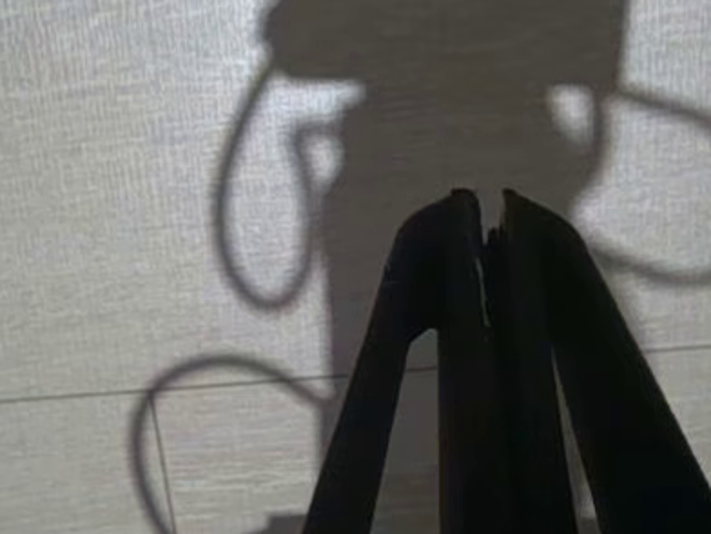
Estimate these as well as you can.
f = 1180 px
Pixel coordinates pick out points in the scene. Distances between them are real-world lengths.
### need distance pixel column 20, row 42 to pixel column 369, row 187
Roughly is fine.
The direct distance between pixel column 20, row 42 and pixel column 369, row 187 works out to 0.15 m.

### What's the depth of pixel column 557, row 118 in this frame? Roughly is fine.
Pixel column 557, row 118 appears at a camera distance of 0.46 m.

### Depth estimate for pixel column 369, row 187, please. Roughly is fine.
The estimated depth of pixel column 369, row 187 from the camera is 0.47 m.

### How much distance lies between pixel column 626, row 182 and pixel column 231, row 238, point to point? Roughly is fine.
From pixel column 626, row 182 to pixel column 231, row 238 it is 0.16 m.

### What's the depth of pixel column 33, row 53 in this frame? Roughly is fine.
Pixel column 33, row 53 lies at roughly 0.46 m from the camera.

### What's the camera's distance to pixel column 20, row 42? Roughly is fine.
Looking through the camera, pixel column 20, row 42 is about 0.46 m away.

